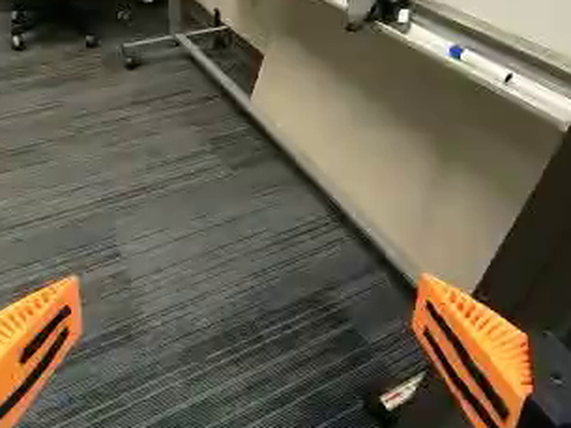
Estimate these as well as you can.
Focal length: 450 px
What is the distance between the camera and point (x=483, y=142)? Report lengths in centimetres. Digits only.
99.4

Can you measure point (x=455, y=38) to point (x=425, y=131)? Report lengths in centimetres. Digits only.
33.2

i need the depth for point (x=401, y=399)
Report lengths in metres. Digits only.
0.933

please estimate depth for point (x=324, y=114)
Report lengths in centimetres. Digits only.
145.3

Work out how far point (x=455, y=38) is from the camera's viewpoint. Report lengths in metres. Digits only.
0.807

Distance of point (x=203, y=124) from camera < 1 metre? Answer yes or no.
No.

